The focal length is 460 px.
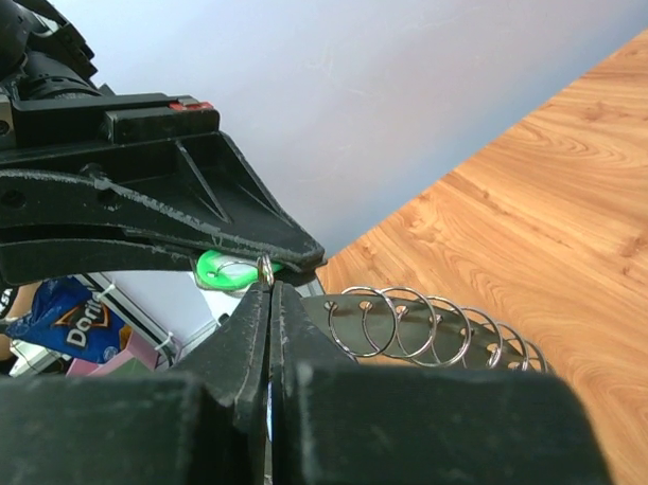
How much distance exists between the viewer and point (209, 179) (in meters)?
0.20

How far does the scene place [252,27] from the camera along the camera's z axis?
637 millimetres

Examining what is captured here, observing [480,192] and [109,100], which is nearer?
[109,100]

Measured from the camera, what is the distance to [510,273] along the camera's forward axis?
20.05 inches

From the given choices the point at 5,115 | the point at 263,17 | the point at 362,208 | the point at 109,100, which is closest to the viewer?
the point at 5,115

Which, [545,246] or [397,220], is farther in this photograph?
[397,220]

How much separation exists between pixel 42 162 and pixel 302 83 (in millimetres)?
571

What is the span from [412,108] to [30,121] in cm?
64.6

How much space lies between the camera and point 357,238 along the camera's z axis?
79.8cm

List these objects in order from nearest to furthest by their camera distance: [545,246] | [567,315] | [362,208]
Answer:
1. [567,315]
2. [545,246]
3. [362,208]

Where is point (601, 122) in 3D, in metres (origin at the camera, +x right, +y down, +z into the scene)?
(0.349, -0.153, 0.615)

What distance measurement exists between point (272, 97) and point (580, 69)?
0.50 meters

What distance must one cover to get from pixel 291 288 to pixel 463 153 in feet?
2.33

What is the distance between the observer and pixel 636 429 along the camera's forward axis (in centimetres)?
34.0

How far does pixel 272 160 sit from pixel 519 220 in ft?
1.18

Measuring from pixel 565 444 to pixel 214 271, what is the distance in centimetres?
14.2

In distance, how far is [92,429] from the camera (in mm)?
30

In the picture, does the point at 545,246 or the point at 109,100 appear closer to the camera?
the point at 109,100

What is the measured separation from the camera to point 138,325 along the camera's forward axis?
0.76 metres

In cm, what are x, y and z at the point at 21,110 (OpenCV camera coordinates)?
(-11.2, -4.9, 15.6)

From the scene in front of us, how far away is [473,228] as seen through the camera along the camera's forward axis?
601 millimetres

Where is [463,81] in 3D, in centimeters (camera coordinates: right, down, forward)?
(21.6, -25.3, 73.6)

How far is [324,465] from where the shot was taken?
0.03m
